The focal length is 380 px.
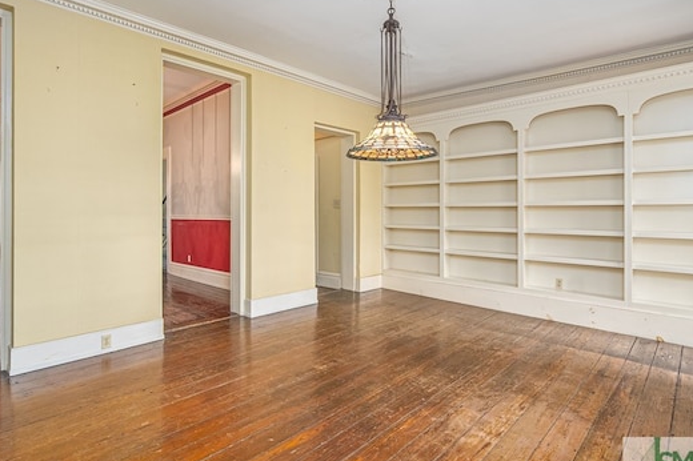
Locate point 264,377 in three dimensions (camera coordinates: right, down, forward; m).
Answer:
(-0.60, 1.06, 2.78)

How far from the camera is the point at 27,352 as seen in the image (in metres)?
2.76

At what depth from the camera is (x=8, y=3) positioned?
8.45 ft

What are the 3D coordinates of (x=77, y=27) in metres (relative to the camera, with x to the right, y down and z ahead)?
(-2.16, -1.64, 2.89)

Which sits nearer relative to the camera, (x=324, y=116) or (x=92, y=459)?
(x=92, y=459)

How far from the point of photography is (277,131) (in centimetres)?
447

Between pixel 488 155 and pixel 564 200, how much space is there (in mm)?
1022

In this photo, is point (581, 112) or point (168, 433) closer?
point (168, 433)

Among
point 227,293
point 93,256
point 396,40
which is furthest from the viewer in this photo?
point 227,293

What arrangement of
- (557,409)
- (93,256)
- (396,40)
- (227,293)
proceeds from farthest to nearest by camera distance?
1. (227,293)
2. (396,40)
3. (93,256)
4. (557,409)

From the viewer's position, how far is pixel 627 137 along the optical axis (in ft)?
12.7

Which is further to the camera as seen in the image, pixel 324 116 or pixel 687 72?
pixel 324 116

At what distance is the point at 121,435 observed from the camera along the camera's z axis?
2045mm

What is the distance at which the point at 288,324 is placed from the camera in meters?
4.06

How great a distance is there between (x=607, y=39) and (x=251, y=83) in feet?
12.0

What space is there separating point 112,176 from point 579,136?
4812 mm

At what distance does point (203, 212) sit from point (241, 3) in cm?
367

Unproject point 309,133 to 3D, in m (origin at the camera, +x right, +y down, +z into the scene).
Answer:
(-0.48, -1.25, 4.83)

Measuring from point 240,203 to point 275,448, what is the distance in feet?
9.38

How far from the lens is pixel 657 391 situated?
8.90 feet

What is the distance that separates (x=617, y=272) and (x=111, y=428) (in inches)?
184

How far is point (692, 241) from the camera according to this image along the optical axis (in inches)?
148

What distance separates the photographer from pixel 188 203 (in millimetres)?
6331
